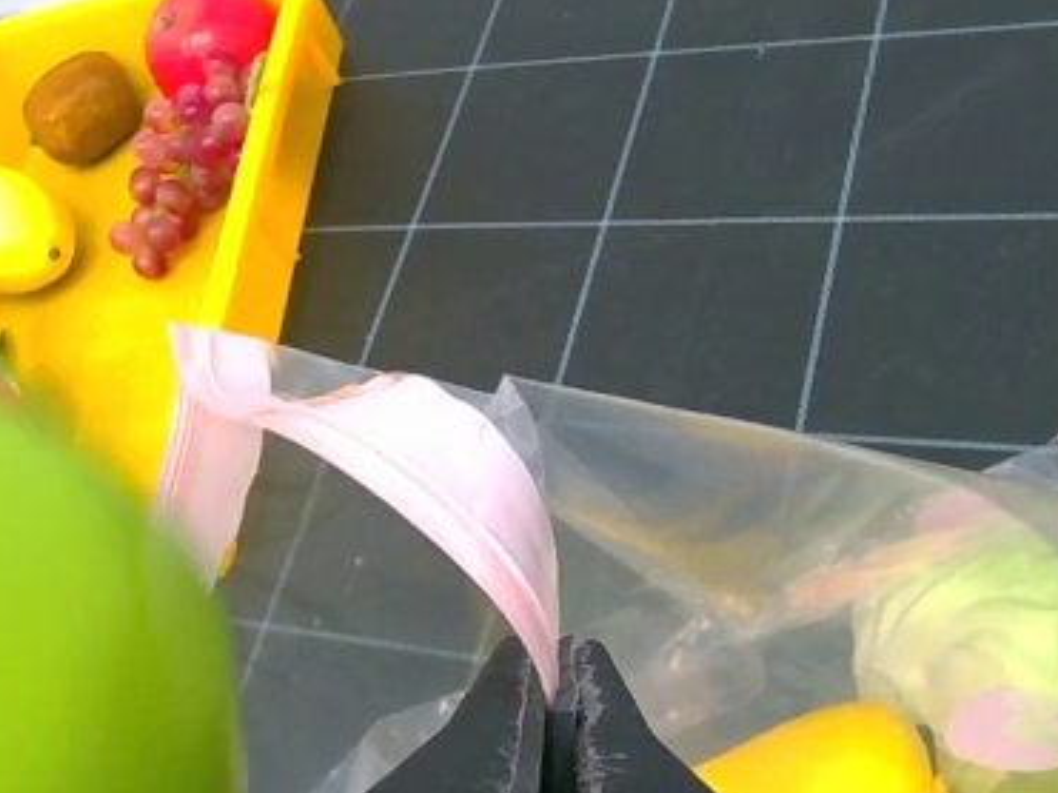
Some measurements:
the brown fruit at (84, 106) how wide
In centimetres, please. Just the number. 6.4
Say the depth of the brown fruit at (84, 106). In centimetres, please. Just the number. 63.5
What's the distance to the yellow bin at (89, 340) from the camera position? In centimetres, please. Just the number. 59.7
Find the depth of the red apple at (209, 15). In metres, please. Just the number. 0.574
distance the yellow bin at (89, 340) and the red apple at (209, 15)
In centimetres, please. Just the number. 18.1
